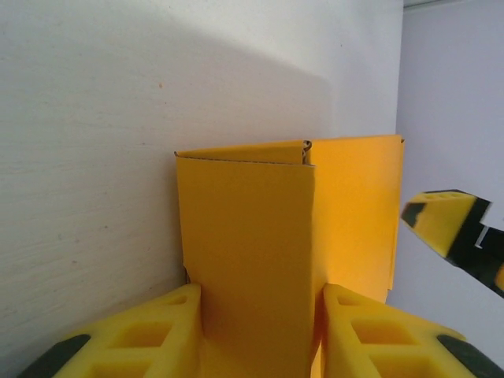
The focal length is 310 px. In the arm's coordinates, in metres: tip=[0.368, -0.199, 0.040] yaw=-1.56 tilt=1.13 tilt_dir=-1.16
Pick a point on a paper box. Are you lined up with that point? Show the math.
Paper box: pixel (286, 218)
Spot straight below the gripper: (191, 287)
Error right in the picture ≈ -0.012 m (as if seen from straight overhead; perspective puts the point's pixel right of the landing spot)
Error up in the picture ≈ 0.029 m
Picture right, in the arm's axes = (cos(yaw), sin(yaw)) = (cos(-1.56), sin(-1.56)) = (0.011, -1.000)
Picture up, in the arm's axes = (-sin(yaw), cos(yaw)) = (1.000, 0.011)
Move = error right × picture right + error up × picture up = -0.012 × (0.011, -1.000) + 0.029 × (1.000, 0.011) = (0.029, 0.012) m
New position = tip + move = (0.368, -0.199) + (0.029, 0.012) = (0.397, -0.187) m
Distance to move = √(0.029² + 0.012²) = 0.031 m
Lined up (within 0.02 m)? 0.031 ≥ 0.02, so no
